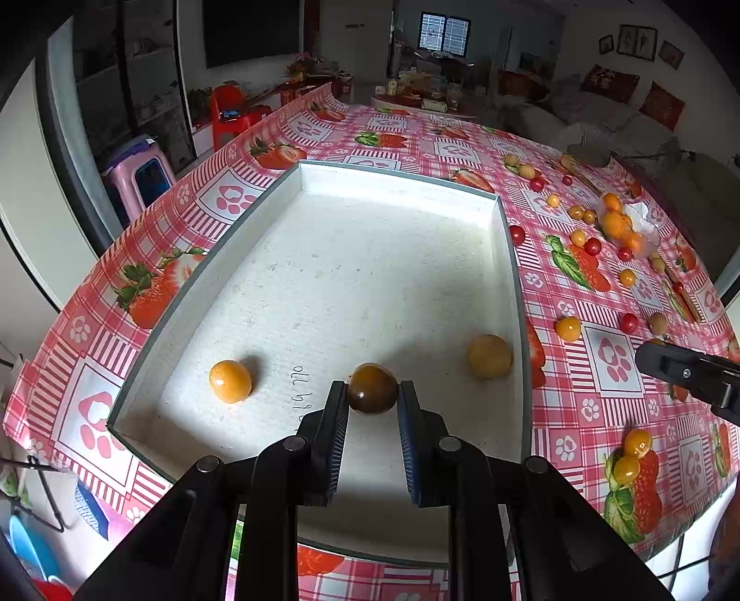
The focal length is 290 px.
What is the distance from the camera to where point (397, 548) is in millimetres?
104

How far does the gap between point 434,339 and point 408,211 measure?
145mm

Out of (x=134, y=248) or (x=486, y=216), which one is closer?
(x=134, y=248)

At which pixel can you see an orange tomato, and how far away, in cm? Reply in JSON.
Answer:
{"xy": [230, 382], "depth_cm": 13.0}

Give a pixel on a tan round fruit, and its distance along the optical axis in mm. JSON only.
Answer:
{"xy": [489, 356], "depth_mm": 150}

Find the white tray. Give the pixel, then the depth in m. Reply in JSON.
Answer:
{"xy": [507, 241], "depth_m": 0.201}

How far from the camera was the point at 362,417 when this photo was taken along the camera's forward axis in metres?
0.145

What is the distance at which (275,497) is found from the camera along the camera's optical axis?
54mm

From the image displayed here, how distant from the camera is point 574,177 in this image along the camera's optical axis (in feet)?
1.438

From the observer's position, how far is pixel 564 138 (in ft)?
3.744

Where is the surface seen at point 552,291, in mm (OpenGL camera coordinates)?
(163, 23, -222)

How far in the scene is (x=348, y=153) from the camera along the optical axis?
356 mm

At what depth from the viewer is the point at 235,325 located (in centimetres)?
17.3

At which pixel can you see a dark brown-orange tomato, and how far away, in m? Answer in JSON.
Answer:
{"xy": [373, 387], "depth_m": 0.112}

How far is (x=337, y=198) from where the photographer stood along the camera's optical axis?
27.1 centimetres

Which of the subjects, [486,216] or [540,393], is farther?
[486,216]

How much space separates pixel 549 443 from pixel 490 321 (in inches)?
3.73

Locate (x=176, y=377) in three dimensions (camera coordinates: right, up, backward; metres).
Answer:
(-0.124, -0.038, -0.147)

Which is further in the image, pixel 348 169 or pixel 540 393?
pixel 348 169

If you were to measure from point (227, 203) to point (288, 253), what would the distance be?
0.358ft

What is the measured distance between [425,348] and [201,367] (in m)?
0.140
